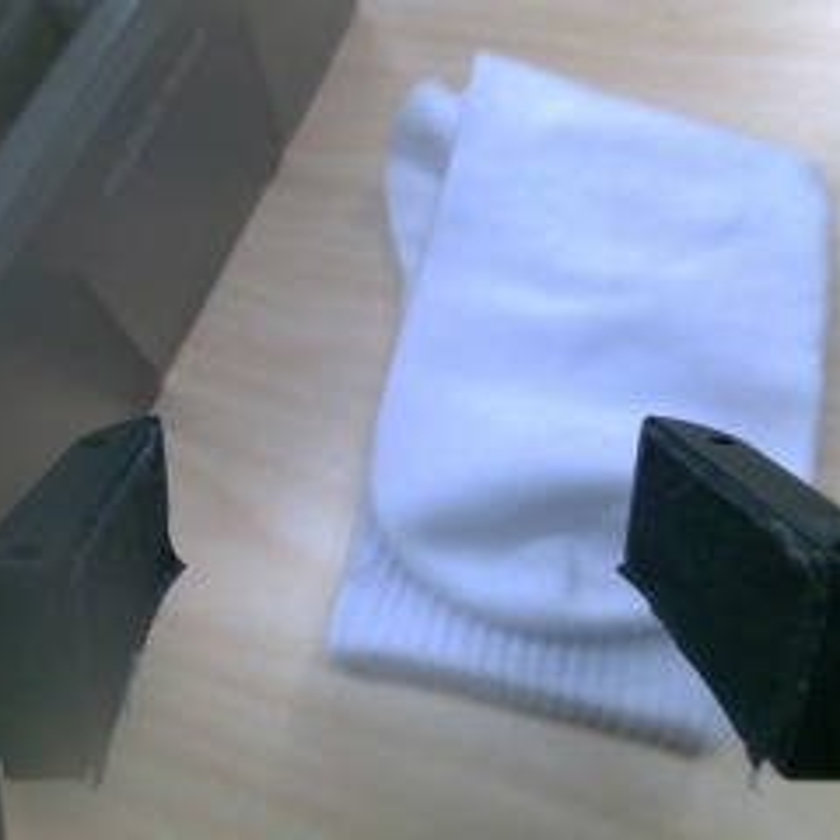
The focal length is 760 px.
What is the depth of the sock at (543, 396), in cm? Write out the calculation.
True size ≈ 8.4 cm
Edges: (391, 377), (818, 433)
Size in pixels = √((818 - 391)² + (433 - 377)²) = 431 px
Distance from the camera = focal length · true size / size in pixels = 760 · 8.4 / 431 = 14.8 cm
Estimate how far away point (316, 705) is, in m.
0.150
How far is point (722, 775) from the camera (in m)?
0.133
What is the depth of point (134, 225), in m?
0.154
